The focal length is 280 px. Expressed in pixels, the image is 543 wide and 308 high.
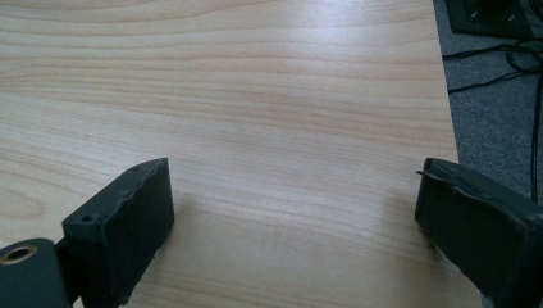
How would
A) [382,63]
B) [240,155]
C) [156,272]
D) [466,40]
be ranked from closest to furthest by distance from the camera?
[156,272]
[240,155]
[382,63]
[466,40]

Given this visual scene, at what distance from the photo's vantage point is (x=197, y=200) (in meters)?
0.104

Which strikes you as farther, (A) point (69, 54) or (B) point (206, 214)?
(A) point (69, 54)

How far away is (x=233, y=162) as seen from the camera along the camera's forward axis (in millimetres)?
112

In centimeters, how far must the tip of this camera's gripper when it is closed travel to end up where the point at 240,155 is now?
2.2

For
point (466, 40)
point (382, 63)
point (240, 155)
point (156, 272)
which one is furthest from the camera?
point (466, 40)

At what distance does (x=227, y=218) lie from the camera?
0.101m

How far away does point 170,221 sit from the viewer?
0.317 ft

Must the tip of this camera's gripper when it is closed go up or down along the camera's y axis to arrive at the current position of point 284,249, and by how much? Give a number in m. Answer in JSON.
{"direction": "down", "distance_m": 0.026}

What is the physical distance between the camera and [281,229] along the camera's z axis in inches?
3.91

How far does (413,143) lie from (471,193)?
5.3 cm

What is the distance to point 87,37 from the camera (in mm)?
146

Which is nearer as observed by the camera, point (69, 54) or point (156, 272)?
point (156, 272)

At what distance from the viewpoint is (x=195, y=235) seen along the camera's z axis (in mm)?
98

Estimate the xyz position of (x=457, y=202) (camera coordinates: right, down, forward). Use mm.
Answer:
(47, 12, 69)

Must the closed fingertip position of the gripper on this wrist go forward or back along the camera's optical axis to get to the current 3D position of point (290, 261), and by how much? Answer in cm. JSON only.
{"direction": "back", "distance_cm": 1.8}

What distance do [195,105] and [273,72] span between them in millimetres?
40

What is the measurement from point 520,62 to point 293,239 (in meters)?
1.377

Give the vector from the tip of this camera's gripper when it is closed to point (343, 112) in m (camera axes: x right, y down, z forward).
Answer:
(0.023, -0.025, 0.011)

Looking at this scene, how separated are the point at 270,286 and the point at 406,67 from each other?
0.117 metres

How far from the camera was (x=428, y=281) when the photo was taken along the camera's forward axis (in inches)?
3.58

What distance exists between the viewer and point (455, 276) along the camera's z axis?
0.301 ft

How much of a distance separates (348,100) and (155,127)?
86 millimetres

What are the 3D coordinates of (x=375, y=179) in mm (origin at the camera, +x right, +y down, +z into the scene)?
(41, 10, 108)

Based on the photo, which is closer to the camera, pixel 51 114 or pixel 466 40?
pixel 51 114

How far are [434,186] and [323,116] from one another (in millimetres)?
57

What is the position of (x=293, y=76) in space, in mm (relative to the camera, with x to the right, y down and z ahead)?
(11, -37, 133)
